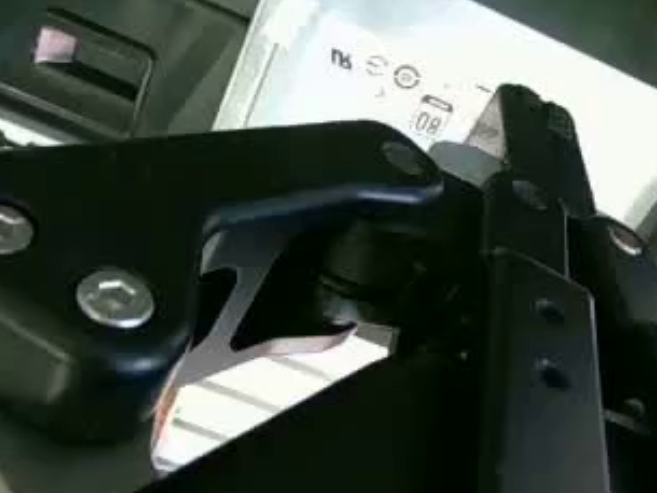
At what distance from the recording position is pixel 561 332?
8.8 centimetres

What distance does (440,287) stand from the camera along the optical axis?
0.372 ft

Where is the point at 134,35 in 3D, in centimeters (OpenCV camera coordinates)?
(-7.1, -7.8, 32.5)

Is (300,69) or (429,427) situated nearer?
(429,427)

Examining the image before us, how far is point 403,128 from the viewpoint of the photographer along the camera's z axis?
22.4 centimetres

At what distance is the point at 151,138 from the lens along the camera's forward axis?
9.9 cm

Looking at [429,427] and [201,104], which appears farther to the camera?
[201,104]

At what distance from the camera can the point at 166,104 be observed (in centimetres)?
29.0

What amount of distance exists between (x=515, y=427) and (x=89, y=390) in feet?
0.12

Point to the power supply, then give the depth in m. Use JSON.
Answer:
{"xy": [421, 29], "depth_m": 0.207}

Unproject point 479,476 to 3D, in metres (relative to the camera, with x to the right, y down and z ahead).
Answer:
(0.012, 0.019, 0.069)

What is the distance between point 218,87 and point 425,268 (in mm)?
218

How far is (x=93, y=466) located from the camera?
0.07 meters

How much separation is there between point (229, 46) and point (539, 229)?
258 millimetres

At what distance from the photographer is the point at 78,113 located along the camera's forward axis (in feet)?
0.78

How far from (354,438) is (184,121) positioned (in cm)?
22.0

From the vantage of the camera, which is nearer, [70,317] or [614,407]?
[70,317]

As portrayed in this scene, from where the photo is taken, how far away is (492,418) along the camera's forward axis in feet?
0.24
